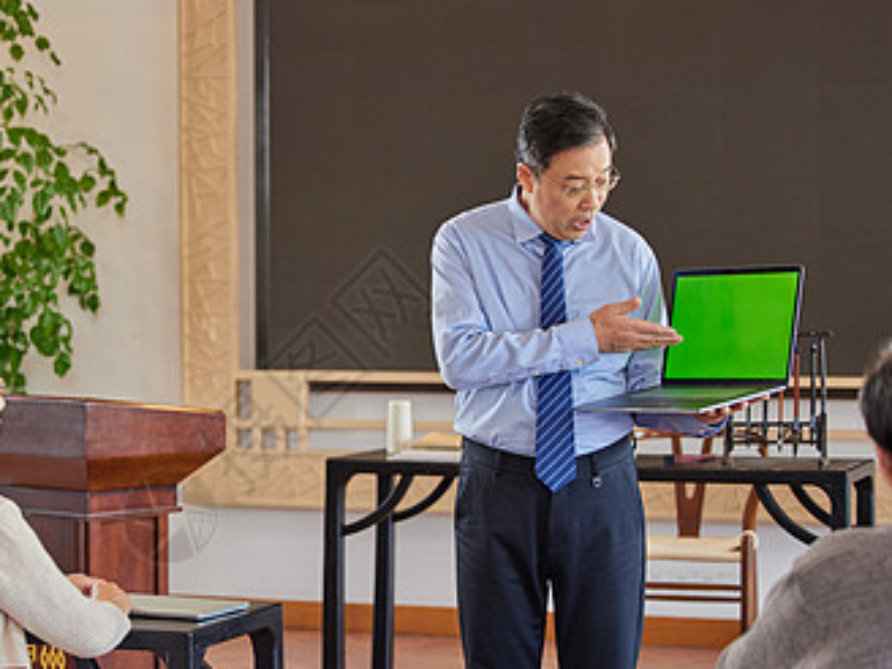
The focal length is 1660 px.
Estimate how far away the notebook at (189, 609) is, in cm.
293.9
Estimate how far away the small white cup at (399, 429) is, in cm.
483.8
